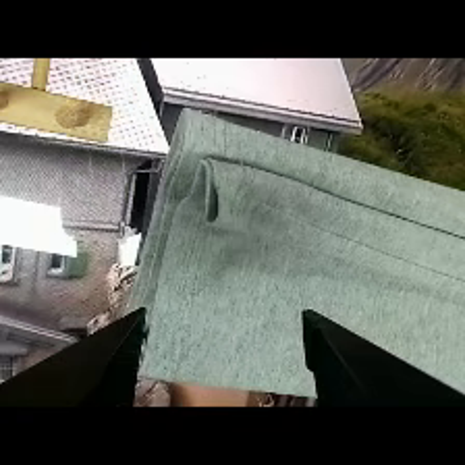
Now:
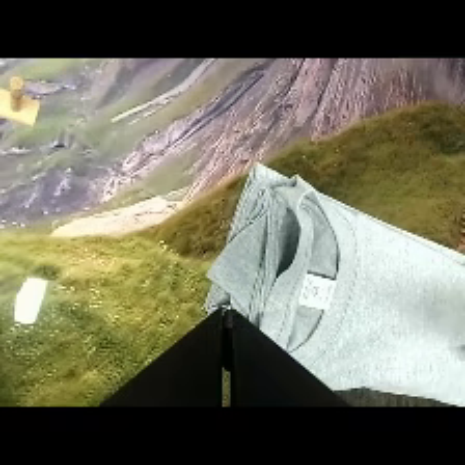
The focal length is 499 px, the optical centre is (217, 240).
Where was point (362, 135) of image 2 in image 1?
out of view
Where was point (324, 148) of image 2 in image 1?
out of view
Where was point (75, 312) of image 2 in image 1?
out of view
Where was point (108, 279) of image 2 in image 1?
out of view
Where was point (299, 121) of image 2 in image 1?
out of view
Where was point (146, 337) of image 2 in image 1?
out of view
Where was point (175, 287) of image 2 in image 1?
out of view
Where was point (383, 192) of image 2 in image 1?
out of view
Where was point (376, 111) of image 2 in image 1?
out of view
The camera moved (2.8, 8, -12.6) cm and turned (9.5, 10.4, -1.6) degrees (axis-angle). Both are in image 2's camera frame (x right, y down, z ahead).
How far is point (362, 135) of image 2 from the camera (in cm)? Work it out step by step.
Same point in image 1: out of view, so can't triangulate
Estimated depth ≈ 33.9 cm
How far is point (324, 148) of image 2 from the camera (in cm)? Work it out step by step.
Same point in image 1: out of view, so can't triangulate
Estimated depth ≈ 33.0 cm
